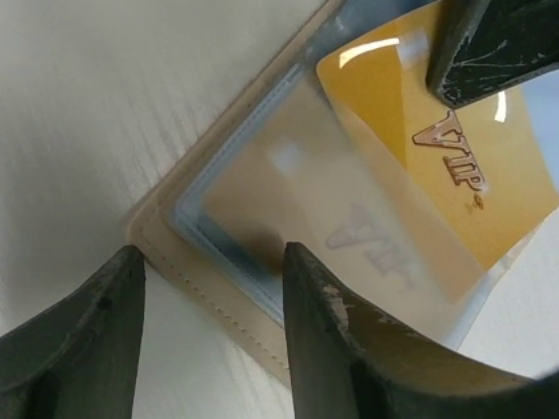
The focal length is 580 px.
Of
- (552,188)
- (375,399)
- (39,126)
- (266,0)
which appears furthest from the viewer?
(552,188)

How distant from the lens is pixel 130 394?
0.116 meters

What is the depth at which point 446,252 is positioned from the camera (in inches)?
7.09

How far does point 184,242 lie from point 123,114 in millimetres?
37

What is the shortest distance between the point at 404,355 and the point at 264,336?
0.082 metres

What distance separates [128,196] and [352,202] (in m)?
0.062

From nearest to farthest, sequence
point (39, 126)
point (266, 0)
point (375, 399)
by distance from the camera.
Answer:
point (375, 399) → point (39, 126) → point (266, 0)

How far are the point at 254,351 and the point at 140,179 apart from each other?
0.056 metres

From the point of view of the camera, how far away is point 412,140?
0.169m

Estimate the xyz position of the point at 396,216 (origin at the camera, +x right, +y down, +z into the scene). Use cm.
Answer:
(3.3, 0.2, 17.2)

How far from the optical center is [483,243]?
0.184 meters

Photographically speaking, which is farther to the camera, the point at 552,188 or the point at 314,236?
the point at 552,188

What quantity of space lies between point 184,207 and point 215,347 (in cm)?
4.2

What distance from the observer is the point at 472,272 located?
0.607 feet

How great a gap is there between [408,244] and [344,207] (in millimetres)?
24

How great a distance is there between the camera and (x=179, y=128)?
0.500ft

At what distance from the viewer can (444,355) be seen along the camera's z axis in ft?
0.270

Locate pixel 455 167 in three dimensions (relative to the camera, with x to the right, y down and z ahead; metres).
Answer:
(0.051, -0.013, 0.176)

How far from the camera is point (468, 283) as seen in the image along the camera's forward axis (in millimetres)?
185

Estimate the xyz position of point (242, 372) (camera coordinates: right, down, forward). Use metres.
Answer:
(-0.011, 0.046, 0.165)

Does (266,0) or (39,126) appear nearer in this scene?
(39,126)

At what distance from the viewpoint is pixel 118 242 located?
0.486ft

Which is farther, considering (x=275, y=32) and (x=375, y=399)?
(x=275, y=32)
